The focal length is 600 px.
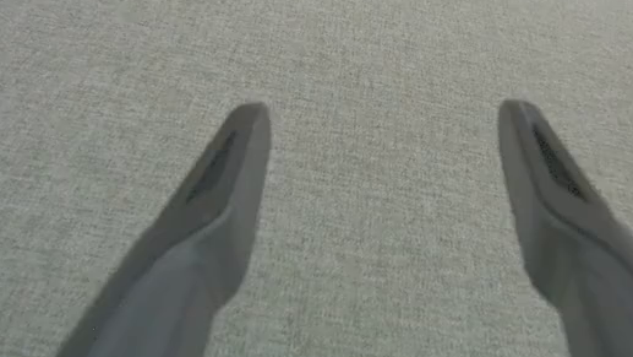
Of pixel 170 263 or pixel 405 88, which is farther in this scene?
pixel 405 88

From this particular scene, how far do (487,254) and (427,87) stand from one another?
0.071m

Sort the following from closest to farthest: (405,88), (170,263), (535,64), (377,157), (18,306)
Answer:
(170,263) < (18,306) < (377,157) < (405,88) < (535,64)

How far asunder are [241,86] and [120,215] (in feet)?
0.205

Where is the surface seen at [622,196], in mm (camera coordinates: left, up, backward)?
(-108, -7, -208)

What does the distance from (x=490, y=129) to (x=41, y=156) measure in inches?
5.83

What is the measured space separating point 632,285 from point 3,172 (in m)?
0.161

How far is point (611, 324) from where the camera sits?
0.226 ft

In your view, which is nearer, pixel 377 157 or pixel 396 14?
pixel 377 157

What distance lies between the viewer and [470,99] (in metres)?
0.226

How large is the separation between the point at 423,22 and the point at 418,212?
10.2cm

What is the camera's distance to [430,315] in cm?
16.9

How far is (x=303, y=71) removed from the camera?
0.218m

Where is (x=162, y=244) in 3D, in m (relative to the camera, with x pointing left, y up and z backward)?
(0.020, -0.008, -0.081)

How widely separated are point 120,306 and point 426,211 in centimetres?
12.9

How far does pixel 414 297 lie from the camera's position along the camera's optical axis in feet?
0.564

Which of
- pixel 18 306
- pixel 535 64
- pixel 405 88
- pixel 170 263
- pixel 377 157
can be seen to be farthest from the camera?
pixel 535 64

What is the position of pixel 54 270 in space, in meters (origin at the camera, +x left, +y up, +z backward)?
(0.065, -0.022, -0.159)

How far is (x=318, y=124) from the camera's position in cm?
20.3

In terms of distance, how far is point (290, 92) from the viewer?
0.689ft

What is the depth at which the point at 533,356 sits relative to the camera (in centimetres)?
16.8

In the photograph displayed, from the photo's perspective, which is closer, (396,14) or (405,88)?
(405,88)

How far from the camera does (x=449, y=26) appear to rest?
254 millimetres
